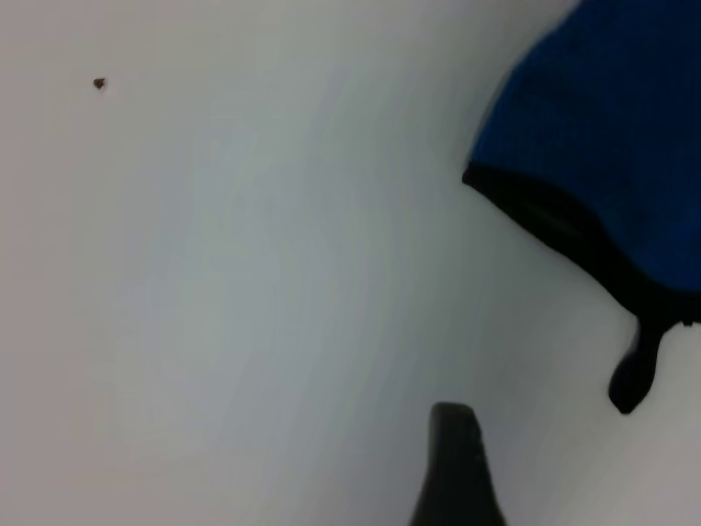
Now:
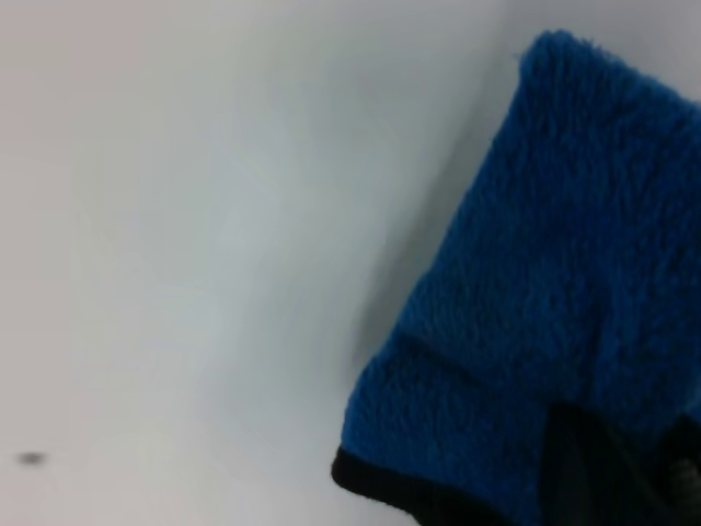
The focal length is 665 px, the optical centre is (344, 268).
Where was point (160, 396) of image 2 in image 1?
[184, 57]
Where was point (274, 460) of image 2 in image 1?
[267, 112]
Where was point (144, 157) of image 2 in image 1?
out of view
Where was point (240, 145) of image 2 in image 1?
out of view
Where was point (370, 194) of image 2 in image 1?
out of view
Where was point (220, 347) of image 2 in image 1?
[225, 20]
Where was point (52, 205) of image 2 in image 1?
out of view
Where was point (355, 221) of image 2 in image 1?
out of view
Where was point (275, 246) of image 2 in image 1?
out of view
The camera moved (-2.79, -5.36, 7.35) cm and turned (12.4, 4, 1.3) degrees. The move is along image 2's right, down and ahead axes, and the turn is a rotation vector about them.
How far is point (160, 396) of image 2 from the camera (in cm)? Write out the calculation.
In image 1: (184, 57)
Lens distortion: small
With the camera's turn undone = (184, 57) rotated by (-12.4, -4, -1.3) degrees = (139, 209)
Shift in y = 209 - 396 = -187 px
Pixels from centre = 209 - 268 = -59 px
Depth = (focal length * move down - pixels from centre * move ahead) / shift = (665 * (-5.36) - (-59) * 7.35) / (-187) = (-3564.4 - (-433.65)) / (-187) = -3130.75 / (-187) = 16.7 cm
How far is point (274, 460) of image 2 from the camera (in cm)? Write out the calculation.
In image 1: (267, 112)
Lens distortion: small
With the camera's turn undone = (267, 112) rotated by (-12.4, -4, -1.3) degrees = (220, 260)
Shift in y = 260 - 460 = -200 px
Pixels from centre = 260 - 268 = -8 px
Depth = (focal length * move down - pixels from centre * move ahead) / shift = (665 * (-5.36) - (-8) * 7.35) / (-200) = (-3564.4 - (-58.8)) / (-200) = -3505.6 / (-200) = 17.5 cm
